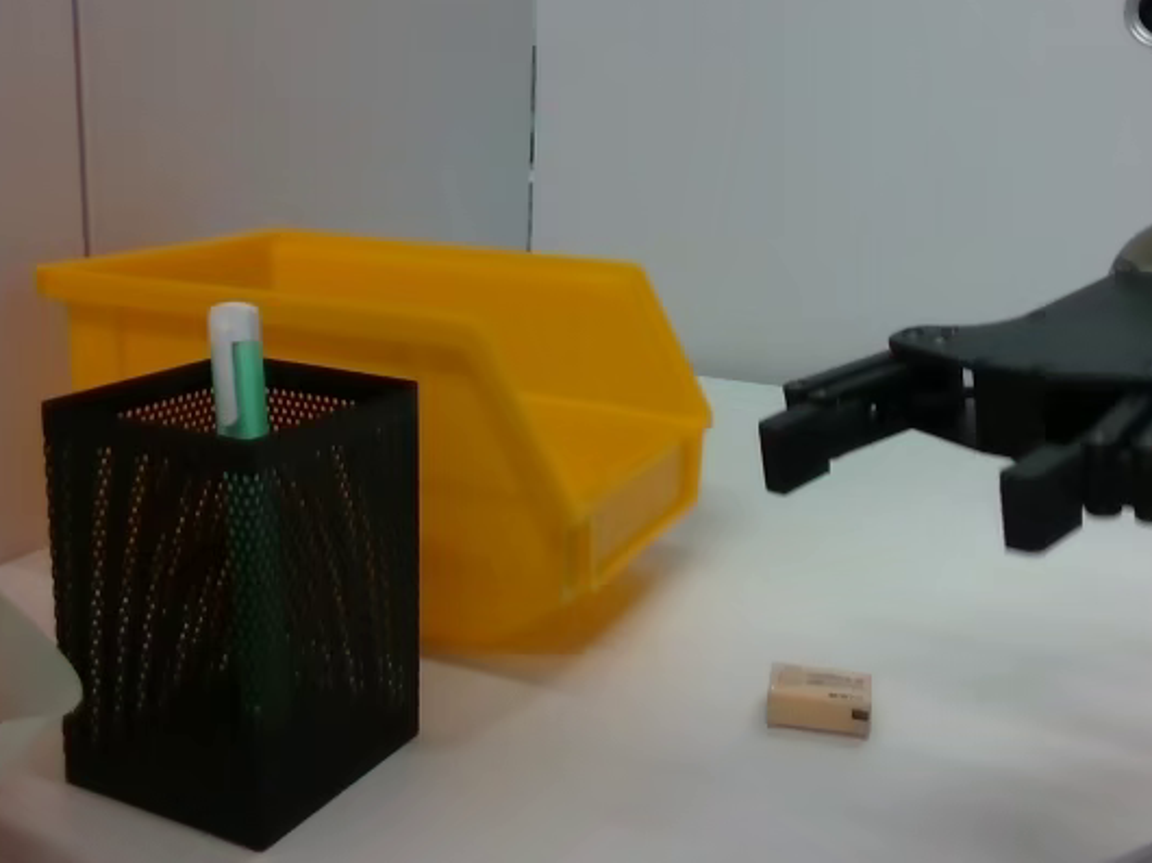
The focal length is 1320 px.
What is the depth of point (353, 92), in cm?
70.6
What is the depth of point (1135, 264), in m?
0.369
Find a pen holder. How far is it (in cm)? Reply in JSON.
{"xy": [240, 627], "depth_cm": 33.3}
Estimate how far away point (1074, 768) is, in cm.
40.0
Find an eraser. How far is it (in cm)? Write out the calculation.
Location: (822, 701)
Endpoints: (767, 693), (870, 707)
Apparent size = √((870 - 767)² + (707 - 693)²) = 104 px
Real size ≈ 3.2 cm
Distance = focal length · real size / apparent size = 1320 · 3.2 / 104 = 40.6 cm
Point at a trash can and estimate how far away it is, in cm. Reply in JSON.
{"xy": [522, 431], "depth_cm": 42.2}
